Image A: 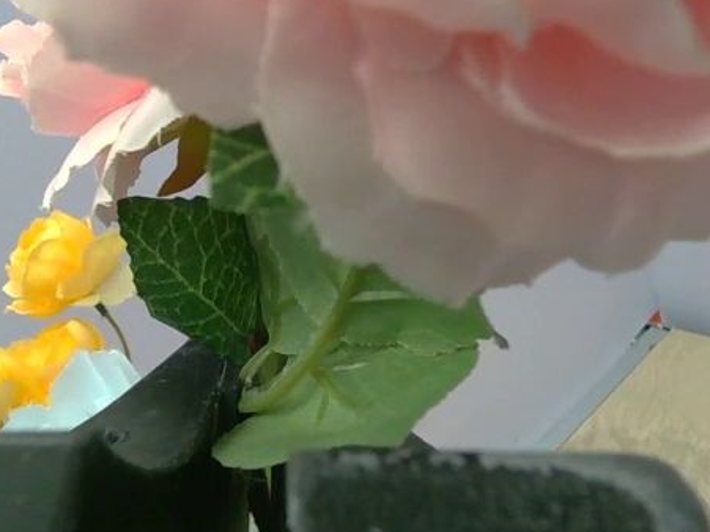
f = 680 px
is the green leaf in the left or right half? left
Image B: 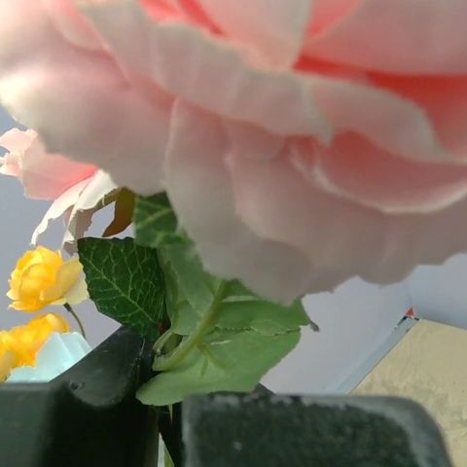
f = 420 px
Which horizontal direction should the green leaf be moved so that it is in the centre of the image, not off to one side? right
